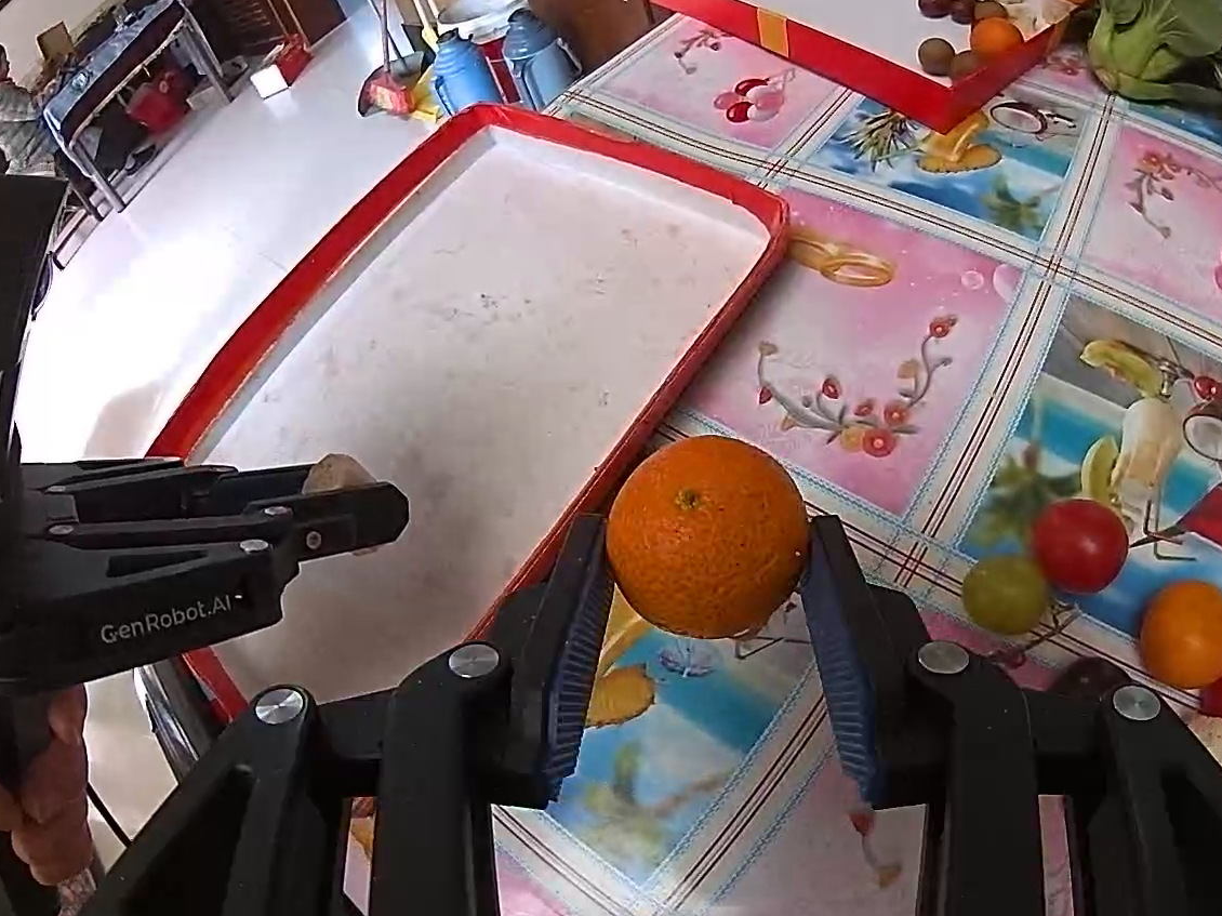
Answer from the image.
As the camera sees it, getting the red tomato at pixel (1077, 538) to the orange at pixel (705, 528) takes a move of 11.3 centimeters left, 2.8 centimeters up and 7.3 centimeters back.
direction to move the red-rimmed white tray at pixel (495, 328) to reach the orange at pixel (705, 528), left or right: right
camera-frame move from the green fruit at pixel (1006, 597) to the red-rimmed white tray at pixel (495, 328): 18.1 centimeters left, 8.5 centimeters up and 11.1 centimeters forward
